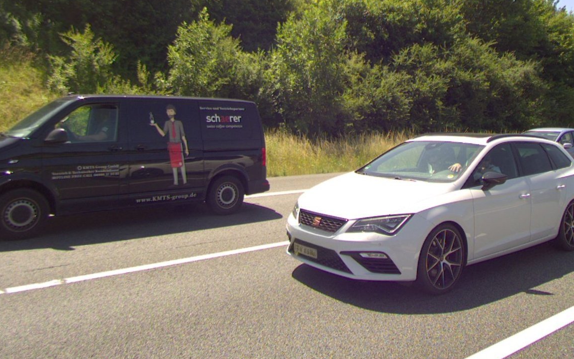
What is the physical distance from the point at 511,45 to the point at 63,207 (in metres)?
35.7

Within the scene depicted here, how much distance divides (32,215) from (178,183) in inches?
78.7

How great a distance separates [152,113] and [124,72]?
14.5 m

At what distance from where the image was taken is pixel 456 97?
86.7ft

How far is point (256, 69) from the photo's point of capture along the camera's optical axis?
21.0 m

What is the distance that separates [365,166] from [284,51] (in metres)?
15.4

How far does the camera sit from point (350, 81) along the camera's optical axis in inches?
926

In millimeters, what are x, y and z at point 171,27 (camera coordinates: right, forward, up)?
(-5515, 23710, 6984)

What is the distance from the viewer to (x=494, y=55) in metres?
30.3

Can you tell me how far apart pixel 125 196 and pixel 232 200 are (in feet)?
5.82

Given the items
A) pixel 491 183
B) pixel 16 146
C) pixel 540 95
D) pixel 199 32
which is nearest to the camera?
pixel 491 183

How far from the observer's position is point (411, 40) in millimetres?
28938

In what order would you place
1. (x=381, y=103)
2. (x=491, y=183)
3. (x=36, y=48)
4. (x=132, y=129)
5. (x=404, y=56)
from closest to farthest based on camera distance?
(x=491, y=183) → (x=132, y=129) → (x=36, y=48) → (x=381, y=103) → (x=404, y=56)

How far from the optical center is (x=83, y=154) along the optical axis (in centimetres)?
715

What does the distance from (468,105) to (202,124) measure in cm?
2160

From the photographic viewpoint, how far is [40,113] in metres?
8.22

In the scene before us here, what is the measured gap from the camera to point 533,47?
3332 centimetres

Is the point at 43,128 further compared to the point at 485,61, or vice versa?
the point at 485,61

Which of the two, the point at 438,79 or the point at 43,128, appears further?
the point at 438,79

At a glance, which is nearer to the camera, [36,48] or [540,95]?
[36,48]

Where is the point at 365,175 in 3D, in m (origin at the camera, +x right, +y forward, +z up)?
(0.87, 5.46, 0.04)

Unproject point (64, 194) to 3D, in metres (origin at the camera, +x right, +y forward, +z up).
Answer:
(-3.01, 7.09, -0.18)

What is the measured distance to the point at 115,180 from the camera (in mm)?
7431
